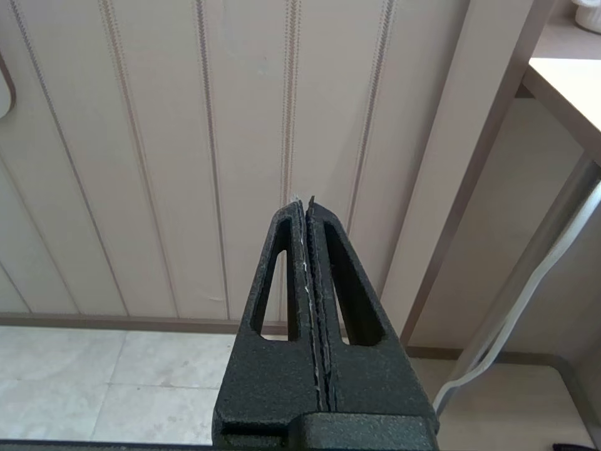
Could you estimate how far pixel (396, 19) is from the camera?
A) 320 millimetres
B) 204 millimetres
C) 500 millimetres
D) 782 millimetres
C

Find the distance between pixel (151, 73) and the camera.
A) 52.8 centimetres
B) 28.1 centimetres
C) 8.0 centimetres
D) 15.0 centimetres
A

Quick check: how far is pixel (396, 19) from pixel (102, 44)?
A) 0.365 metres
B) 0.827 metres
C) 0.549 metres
A

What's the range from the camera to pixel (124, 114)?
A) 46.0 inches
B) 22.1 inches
B

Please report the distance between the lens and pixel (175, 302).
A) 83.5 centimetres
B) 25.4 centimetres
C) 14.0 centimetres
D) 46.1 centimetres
A

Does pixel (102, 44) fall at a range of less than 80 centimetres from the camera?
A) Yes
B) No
A

